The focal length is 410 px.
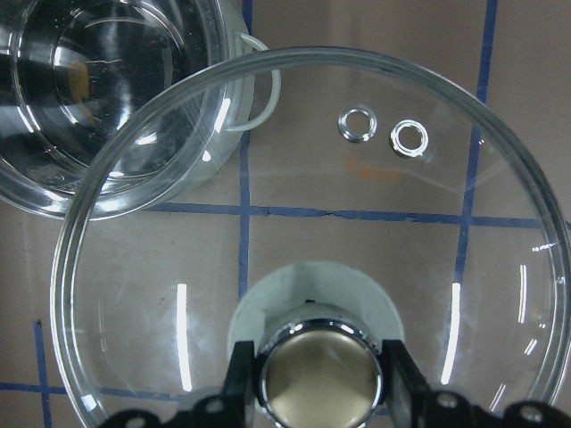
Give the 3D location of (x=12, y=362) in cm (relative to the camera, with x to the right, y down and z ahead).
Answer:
(-33.4, 18.1, 50.1)

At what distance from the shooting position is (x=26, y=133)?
0.37m

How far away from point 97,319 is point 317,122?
33.5 cm

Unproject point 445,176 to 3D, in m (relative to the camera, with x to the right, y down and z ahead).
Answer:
(0.164, -0.039, 0.429)

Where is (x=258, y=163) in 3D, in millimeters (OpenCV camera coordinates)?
(-31, -53, 437)

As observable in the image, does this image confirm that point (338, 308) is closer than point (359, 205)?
Yes

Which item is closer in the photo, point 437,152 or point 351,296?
point 351,296

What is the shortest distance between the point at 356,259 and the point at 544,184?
11.00 inches

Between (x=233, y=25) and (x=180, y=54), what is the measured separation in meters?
0.10

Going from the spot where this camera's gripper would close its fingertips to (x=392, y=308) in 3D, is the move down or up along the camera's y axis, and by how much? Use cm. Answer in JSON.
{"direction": "up", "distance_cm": 2.1}

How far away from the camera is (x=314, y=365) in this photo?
13.4cm

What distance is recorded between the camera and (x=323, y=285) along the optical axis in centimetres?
15.6

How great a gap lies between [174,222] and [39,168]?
0.466ft

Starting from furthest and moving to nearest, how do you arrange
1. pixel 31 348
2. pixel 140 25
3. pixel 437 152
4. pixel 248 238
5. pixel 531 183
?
pixel 31 348
pixel 248 238
pixel 437 152
pixel 140 25
pixel 531 183

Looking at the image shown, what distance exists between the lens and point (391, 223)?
1.450 ft

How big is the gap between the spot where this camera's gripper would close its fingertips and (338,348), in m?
0.03

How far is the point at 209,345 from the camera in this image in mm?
481

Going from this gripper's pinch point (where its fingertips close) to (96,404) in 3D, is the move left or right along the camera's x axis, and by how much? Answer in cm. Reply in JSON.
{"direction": "left", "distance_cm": 10.3}

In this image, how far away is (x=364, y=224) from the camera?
44.4 centimetres

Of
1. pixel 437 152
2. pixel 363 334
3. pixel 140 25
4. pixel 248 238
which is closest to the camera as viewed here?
pixel 363 334

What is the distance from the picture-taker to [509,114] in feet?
1.36

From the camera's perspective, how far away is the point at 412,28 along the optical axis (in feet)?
1.32

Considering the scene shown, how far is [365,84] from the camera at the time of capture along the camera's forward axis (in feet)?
1.36

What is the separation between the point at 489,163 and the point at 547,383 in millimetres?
281

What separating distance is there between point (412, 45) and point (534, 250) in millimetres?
249

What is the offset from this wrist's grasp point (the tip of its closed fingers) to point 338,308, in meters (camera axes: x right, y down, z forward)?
(0.007, -0.023, -0.009)

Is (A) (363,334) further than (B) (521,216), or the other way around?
(B) (521,216)
